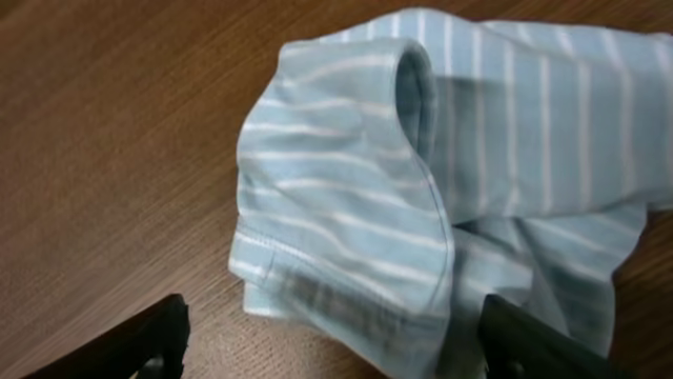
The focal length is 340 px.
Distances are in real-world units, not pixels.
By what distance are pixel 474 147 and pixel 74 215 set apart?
0.704 ft

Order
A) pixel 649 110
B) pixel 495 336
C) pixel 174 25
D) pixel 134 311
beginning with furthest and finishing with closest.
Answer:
pixel 174 25 → pixel 134 311 → pixel 649 110 → pixel 495 336

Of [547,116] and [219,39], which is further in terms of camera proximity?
[219,39]

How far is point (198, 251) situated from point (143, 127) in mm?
84

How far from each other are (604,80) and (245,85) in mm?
158

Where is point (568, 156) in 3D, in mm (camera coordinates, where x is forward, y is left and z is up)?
(115, -78, 12)

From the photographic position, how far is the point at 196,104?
0.191 m

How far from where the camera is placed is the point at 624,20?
144 mm

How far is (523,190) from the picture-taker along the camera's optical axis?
0.119 meters

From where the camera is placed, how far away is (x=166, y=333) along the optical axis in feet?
0.276

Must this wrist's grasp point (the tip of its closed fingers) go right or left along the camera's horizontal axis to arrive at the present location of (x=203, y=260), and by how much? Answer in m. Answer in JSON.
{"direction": "left", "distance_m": 0.065}

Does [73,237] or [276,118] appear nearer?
[276,118]

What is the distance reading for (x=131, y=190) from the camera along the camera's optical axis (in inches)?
7.37

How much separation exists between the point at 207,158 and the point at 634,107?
0.180m

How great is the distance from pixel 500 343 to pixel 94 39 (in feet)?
0.931

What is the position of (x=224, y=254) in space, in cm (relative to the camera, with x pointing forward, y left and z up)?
(16.4, 5.5, -3.1)

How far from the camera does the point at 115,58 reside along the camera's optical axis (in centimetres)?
21.6

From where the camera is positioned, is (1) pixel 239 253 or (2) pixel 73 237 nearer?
(1) pixel 239 253

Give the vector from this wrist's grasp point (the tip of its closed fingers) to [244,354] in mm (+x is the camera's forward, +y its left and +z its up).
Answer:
(54, 40, -38)

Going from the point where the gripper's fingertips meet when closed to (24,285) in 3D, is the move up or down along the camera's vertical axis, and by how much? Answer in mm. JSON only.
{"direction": "down", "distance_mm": 20}

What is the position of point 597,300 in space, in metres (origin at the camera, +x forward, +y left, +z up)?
(0.116, -0.090, -0.038)

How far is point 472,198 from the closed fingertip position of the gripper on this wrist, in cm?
6.4

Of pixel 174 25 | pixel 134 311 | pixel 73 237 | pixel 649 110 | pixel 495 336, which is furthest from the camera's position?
pixel 174 25

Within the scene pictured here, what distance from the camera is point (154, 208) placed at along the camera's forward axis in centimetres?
18.0

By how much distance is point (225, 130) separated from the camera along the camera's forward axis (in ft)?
0.595

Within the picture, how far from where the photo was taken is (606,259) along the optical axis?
116 mm

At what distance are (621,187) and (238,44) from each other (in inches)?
7.50
